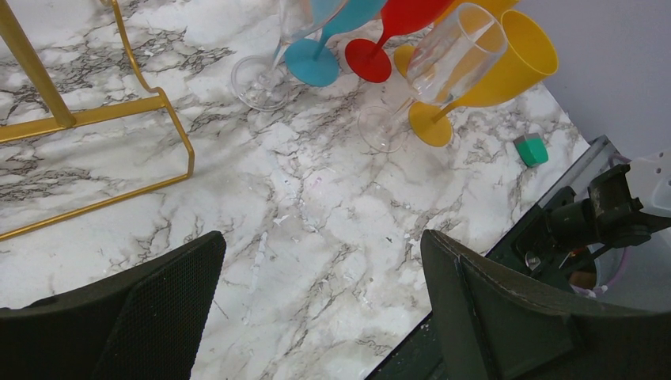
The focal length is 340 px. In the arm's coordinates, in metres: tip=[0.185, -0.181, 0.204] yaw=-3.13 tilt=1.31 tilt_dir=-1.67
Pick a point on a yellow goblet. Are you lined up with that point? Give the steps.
Yellow goblet: pixel (504, 87)
Where the gripper would land if lowered vertically: (244, 295)
Gap right in the image ~ 0.230 m
Gap up in the image ~ 0.212 m
Image right, in the arm's axes = (cos(yaw), sin(yaw)) = (cos(-3.13), sin(-3.13)) = (-1.000, -0.012)
Image up, in the arm's axes = (-sin(yaw), cos(yaw)) = (0.012, -1.000)
Move = gap right * image right + gap up * image up = 0.230 * (-1.000, -0.012) + 0.212 * (0.012, -1.000) = (-0.227, -0.215) m
Target = tip + move = (0.185, -0.181) + (-0.227, -0.215) = (-0.042, -0.396) m
Length of the move = sqrt((-0.227)**2 + (-0.215)**2) = 0.313 m
Lined up (within 0.02 m)? 0.313 >= 0.02, so no
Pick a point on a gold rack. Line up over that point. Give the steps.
Gold rack: pixel (66, 119)
Where the gripper would land if lowered vertically: (244, 295)
Gap right in the image ~ -0.154 m
Gap up in the image ~ 0.111 m
Image right, in the arm's axes = (cos(yaw), sin(yaw)) = (cos(-3.13), sin(-3.13)) = (-1.000, -0.012)
Image up, in the arm's axes = (-sin(yaw), cos(yaw)) = (0.012, -1.000)
Move = gap right * image right + gap up * image up = -0.154 * (-1.000, -0.012) + 0.111 * (0.012, -1.000) = (0.155, -0.109) m
Target = tip + move = (0.185, -0.181) + (0.155, -0.109) = (0.340, -0.290) m
Length of the move = sqrt(0.155**2 + (-0.109)**2) = 0.189 m
Already lined up (within 0.02 m)? 0.189 >= 0.02, so no
